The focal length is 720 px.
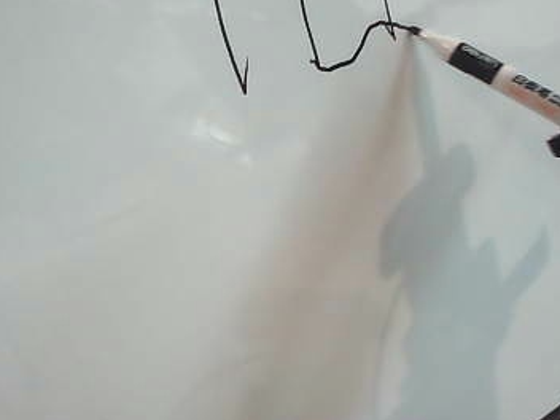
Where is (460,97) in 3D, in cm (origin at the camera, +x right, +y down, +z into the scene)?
(11.7, -7.3, 47.8)

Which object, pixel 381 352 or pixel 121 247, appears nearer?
pixel 121 247

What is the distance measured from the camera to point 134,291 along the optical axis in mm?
388

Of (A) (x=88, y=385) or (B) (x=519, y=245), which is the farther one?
(B) (x=519, y=245)

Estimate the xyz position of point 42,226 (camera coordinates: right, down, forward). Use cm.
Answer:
(-11.7, 0.8, 35.0)

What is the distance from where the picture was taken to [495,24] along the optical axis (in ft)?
1.567

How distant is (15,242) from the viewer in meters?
0.346

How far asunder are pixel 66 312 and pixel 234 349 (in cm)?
11.0

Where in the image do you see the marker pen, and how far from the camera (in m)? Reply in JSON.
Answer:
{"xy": [501, 77], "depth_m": 0.420}

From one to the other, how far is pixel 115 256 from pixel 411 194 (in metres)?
0.203

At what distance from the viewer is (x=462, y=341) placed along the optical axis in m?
0.543

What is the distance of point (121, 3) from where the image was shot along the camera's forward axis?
0.342m

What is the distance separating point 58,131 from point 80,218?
4.6 centimetres

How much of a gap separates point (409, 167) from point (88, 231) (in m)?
0.214

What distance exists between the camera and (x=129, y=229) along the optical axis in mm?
376

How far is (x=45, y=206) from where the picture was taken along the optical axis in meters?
0.349

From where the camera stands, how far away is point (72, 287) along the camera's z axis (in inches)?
14.47

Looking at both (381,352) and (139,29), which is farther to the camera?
(381,352)
